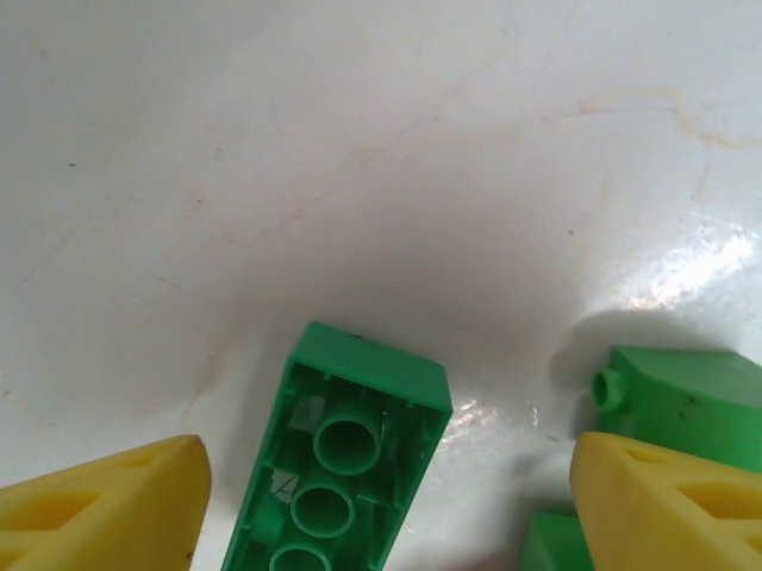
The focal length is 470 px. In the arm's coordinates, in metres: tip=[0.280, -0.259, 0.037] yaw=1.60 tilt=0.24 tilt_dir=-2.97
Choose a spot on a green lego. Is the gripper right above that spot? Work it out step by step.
Green lego: pixel (363, 407)
Where the gripper would land: (389, 457)
Gap right in the image: about -0.006 m
Gap up in the image: about 0.011 m
Image right, in the arm's axes = (cos(yaw), sin(yaw)) = (cos(1.60), sin(1.60)) = (-0.029, 1.000)
Image up, in the arm's axes = (-sin(yaw), cos(yaw)) = (-1.000, -0.029)
Move = gap right * image right + gap up * image up = -0.006 * (-0.029, 1.000) + 0.011 * (-1.000, -0.029) = (-0.011, -0.006) m
New position = tip + move = (0.280, -0.259) + (-0.011, -0.006) = (0.269, -0.265) m
Length of the move = sqrt((-0.011)^2 + (-0.006)^2) = 0.013 m
Lined up (within 0.02 m)? 0.013 < 0.02, so yes
